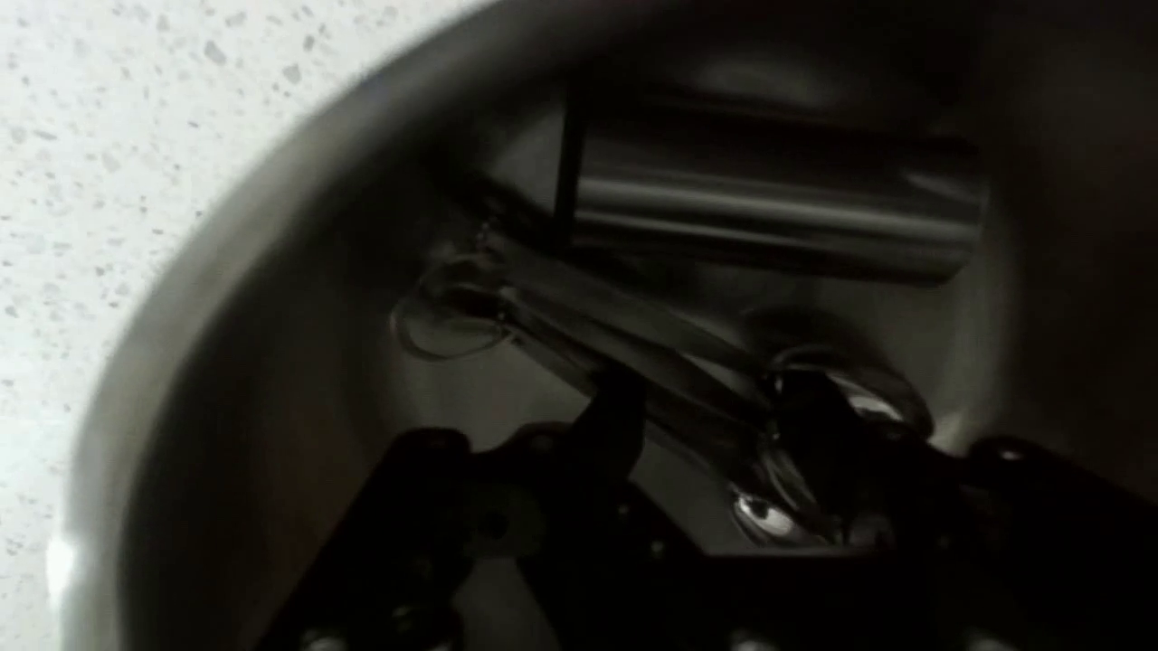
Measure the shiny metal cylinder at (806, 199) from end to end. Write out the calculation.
True span: about 8.1 cm
Edges: (575, 174), (981, 218)
Apparent span = sqrt((981 - 575)^2 + (218 - 174)^2) = 408 px
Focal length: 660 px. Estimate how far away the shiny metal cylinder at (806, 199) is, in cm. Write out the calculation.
Depth = focal length * true span / apparent span = 660 * 8.1 / 408 = 13.1 cm
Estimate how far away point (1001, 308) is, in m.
0.17
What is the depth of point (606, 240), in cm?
13.9
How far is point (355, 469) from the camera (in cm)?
16.7
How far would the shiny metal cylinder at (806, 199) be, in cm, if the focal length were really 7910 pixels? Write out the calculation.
Depth = focal length * true span / apparent span = 7910 * 8.1 / 408 = 157.0 cm
